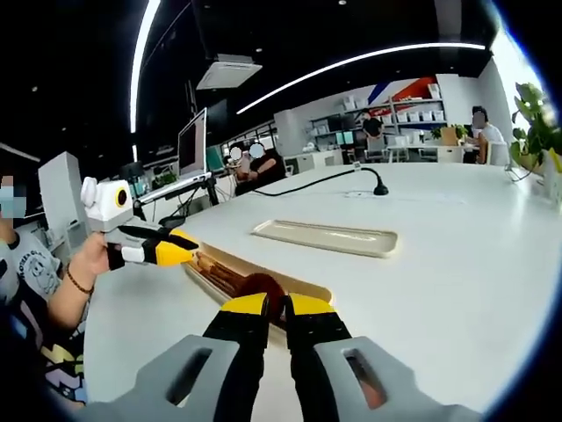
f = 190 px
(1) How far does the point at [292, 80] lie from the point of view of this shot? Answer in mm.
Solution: approx. 3286 mm
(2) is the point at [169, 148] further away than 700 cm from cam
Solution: no
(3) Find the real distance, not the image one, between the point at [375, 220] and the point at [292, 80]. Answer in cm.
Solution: approx. 414.0 cm
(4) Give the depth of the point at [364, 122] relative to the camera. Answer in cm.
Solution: approx. 368.2 cm
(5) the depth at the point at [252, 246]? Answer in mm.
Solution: approx. 284 mm
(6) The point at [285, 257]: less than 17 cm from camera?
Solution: no
